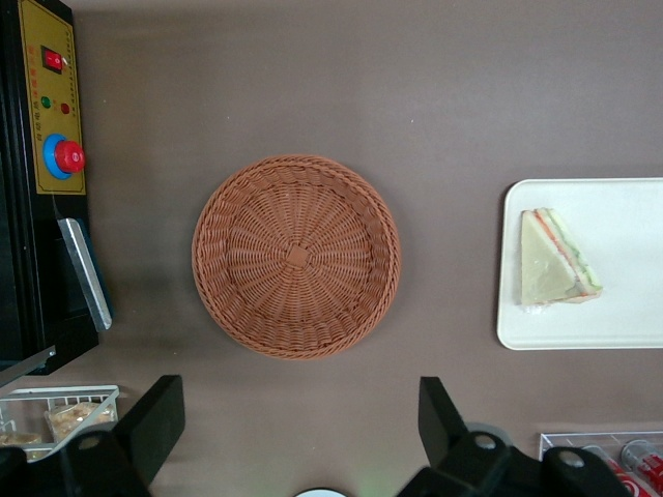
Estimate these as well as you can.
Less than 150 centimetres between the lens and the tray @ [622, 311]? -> yes
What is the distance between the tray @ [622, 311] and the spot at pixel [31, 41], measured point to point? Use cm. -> 89.1 centimetres
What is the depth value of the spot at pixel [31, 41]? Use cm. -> 47.4 centimetres
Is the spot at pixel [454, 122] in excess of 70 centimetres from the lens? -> no
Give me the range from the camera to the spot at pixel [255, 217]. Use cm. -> 59.3 centimetres
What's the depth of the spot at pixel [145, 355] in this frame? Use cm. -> 64.4 centimetres
